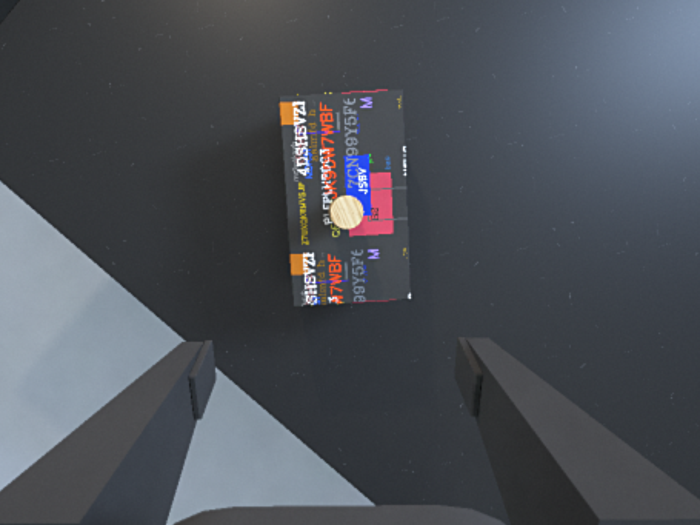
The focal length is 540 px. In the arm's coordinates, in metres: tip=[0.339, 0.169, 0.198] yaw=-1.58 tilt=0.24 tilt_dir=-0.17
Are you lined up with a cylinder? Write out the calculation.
Cylinder: pixel (345, 211)
Where the gripper would land: (320, 264)
Gap right in the picture ≈ 0.018 m
Gap up in the picture ≈ 0.044 m
Picture right, in the arm's axes = (cos(yaw), sin(yaw)) = (cos(-1.58), sin(-1.58)) = (-0.009, -1.000)
Picture up, in the arm's axes = (-sin(yaw), cos(yaw)) = (1.000, -0.009)
Move = gap right * picture right + gap up * picture up = 0.018 * (-0.009, -1.000) + 0.044 * (1.000, -0.009) = (0.044, -0.018) m
Goal = tip + move = (0.339, 0.169) + (0.044, -0.018) = (0.383, 0.151) m
Length of the move = sqrt(0.044^2 + (-0.018)^2) = 0.048 m
Lined up (within 0.02 m)? 0.048 >= 0.02, so no
